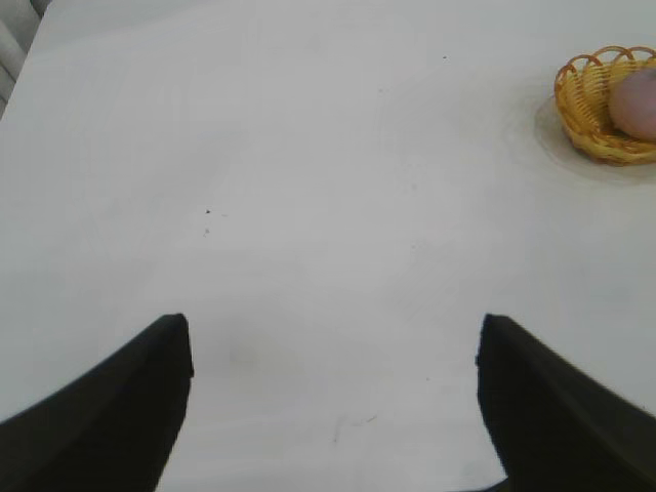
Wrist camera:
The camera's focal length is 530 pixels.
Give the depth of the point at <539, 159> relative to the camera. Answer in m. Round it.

Estimated at 0.45m.

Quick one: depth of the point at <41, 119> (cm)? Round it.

It's about 49cm away.

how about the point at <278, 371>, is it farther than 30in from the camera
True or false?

False

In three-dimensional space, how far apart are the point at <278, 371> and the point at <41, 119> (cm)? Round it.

About 34cm, straight-line.

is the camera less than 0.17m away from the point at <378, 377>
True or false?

False

